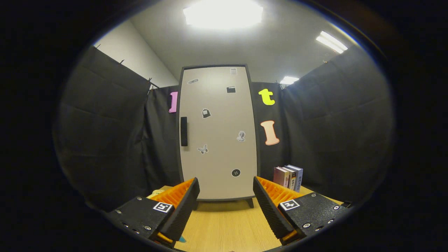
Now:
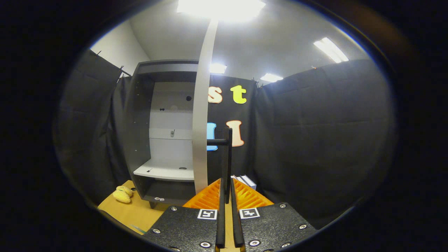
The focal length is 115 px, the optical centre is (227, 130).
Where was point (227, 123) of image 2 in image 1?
[261, 124]
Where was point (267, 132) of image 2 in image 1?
[299, 128]
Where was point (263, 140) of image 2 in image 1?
[296, 135]
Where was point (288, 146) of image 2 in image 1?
[318, 136]
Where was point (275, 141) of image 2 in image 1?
[307, 134]
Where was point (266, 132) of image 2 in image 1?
[298, 128]
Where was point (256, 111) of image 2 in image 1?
[285, 110]
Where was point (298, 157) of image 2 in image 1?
[328, 144]
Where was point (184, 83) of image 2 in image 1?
hidden
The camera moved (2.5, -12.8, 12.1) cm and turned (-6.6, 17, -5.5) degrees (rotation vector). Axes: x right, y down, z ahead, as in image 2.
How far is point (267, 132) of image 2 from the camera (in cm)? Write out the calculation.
Same point in image 1: (299, 128)
Lens distortion: too large to triangulate
Depth ≈ 109.0 cm
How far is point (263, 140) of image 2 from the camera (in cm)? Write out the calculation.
Same point in image 1: (296, 135)
Lens distortion: too large to triangulate
Depth ≈ 110.8 cm
